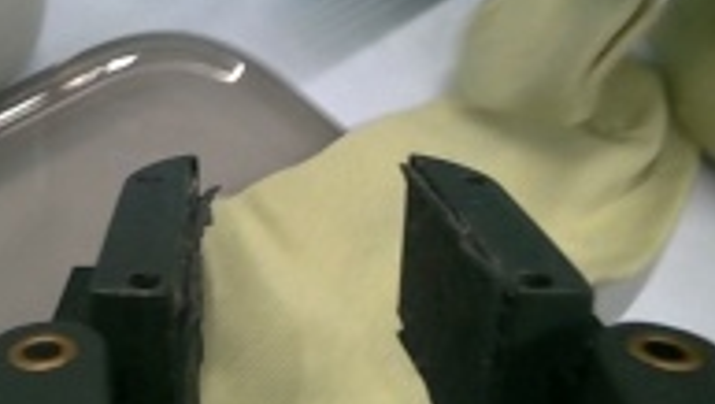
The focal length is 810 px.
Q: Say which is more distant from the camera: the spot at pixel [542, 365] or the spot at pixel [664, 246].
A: The spot at pixel [664, 246].
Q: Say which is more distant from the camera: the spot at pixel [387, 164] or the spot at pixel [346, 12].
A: The spot at pixel [346, 12].
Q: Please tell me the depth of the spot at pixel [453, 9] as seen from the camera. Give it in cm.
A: About 26.7 cm.
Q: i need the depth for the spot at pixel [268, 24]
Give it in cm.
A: About 23.8 cm.
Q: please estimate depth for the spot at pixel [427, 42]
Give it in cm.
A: About 25.3 cm.
